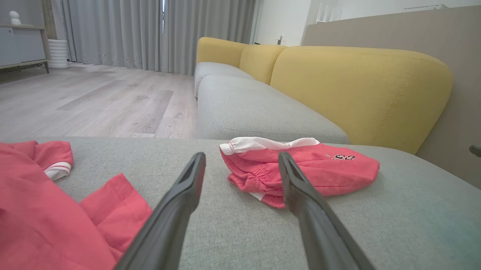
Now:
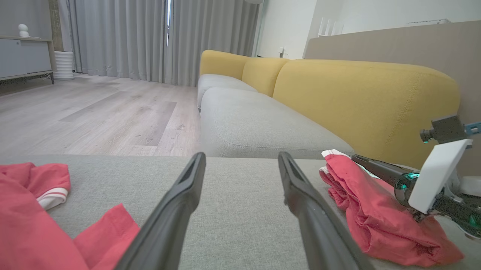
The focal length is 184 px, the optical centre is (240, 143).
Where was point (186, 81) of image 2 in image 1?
[182, 69]
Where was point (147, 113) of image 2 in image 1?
[144, 102]
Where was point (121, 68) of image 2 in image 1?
[116, 57]
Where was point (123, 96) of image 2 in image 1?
[119, 85]
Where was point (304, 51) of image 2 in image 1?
[302, 38]
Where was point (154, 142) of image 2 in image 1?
[152, 130]
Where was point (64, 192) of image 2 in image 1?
[68, 166]
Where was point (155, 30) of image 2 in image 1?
[150, 16]
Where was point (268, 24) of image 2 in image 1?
[266, 9]
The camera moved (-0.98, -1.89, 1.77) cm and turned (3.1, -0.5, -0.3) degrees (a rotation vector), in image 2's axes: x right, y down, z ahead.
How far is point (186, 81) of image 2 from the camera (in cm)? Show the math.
Same point in image 1: (182, 69)
Lens distortion: small
Corrected for the turn = (182, 69) rotated by (-3.1, 0.5, 0.3) degrees = (185, 80)
Parallax in x = 185 - 186 = -1 px, too small to triangulate
Depth ~ 335.9 cm
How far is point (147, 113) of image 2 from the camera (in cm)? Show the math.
Same point in image 1: (144, 102)
Lens distortion: small
Corrected for the turn = (144, 102) rotated by (-3.1, 0.5, 0.3) degrees = (147, 112)
Parallax in y = 112 - 113 = -1 px, too small to triangulate
Depth ~ 167.1 cm
